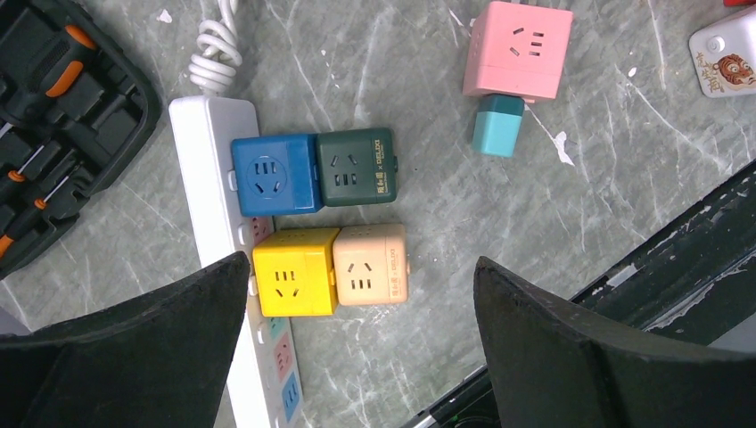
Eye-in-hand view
Question: Suppose the fingertips of the gripper sit at the origin. Along the camera axes, x right, y down, z forward, where is the teal rectangular plug, in centimeters?
Answer: (9.9, -9.9, 13.6)

